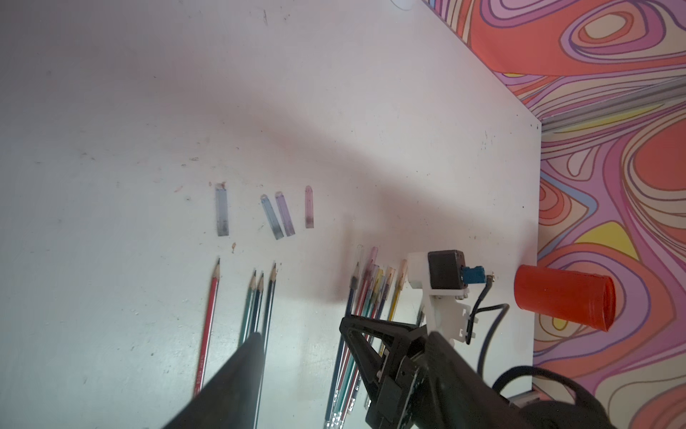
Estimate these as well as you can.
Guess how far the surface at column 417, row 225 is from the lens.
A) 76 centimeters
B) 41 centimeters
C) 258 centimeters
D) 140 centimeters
B)
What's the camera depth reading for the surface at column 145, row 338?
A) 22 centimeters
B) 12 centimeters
A)
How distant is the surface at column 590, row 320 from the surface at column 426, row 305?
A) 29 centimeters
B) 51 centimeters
B)
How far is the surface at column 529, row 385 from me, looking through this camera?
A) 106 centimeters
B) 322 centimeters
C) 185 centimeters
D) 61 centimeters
D)
